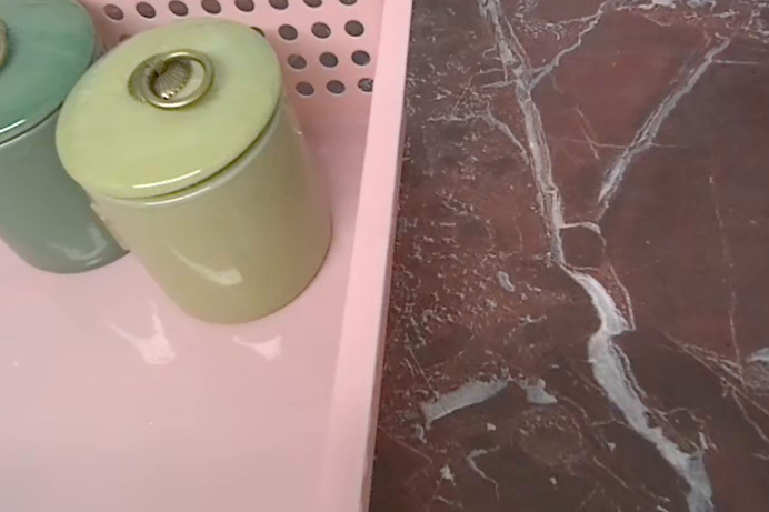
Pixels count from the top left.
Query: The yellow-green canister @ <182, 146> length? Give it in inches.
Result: 4.2 inches
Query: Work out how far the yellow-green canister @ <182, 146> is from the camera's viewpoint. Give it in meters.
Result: 0.241 meters
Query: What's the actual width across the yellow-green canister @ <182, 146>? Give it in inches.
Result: 2.8 inches
